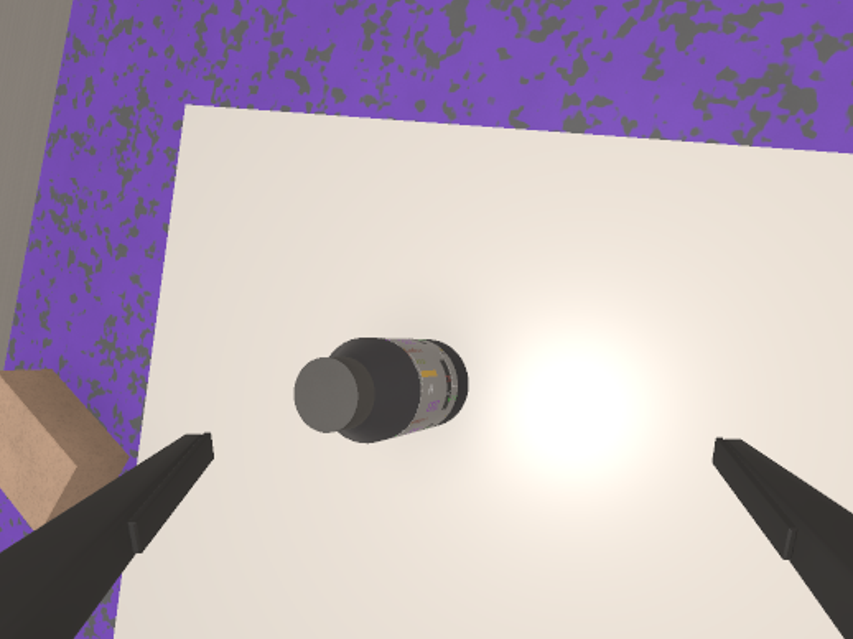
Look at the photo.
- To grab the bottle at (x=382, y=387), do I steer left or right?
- left
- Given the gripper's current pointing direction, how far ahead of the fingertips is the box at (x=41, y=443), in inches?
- approximately 9.3 inches
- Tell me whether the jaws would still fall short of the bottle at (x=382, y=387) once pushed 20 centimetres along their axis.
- no
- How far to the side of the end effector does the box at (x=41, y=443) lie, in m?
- 0.262 metres left
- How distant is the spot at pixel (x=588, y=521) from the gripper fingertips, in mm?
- approximately 194 millimetres
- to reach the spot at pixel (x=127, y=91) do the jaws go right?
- no
